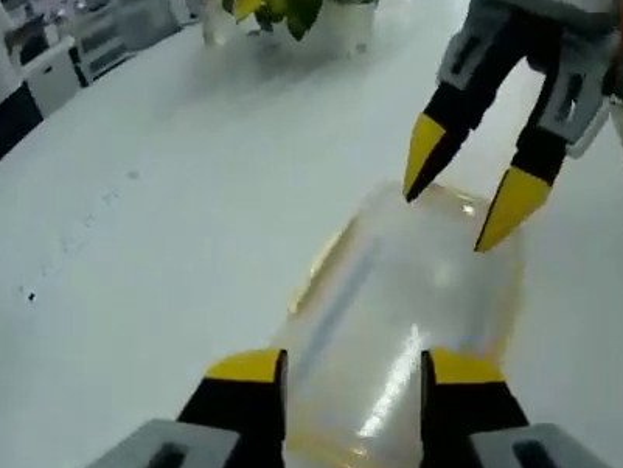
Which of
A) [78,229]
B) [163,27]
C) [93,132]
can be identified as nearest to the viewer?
[78,229]

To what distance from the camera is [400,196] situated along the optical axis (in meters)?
0.305

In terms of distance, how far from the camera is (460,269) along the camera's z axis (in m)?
0.248

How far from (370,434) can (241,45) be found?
29.74 inches

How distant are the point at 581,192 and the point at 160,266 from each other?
45.1 centimetres

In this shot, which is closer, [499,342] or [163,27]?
[499,342]

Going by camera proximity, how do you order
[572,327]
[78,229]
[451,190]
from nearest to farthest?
1. [572,327]
2. [451,190]
3. [78,229]

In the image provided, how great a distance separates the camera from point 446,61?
0.153m

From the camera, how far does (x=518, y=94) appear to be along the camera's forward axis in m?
0.412

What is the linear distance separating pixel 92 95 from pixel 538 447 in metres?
0.930

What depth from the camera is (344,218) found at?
0.979 ft

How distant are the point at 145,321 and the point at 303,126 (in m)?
0.291

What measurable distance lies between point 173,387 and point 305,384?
0.337ft

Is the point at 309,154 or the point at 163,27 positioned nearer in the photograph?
the point at 309,154

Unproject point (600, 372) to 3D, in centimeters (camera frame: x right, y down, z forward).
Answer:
(21.6, 11.9, 16.4)

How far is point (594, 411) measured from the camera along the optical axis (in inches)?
5.82

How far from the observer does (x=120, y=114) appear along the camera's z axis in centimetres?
52.0

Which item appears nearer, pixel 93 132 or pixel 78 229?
pixel 78 229

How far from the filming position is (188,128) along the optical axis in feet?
1.436

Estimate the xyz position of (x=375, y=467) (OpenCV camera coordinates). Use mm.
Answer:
(34, 150, 168)

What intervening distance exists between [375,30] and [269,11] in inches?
13.18

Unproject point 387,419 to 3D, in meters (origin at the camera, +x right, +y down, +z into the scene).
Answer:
(0.045, 0.123, 0.188)

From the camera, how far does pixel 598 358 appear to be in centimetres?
17.1
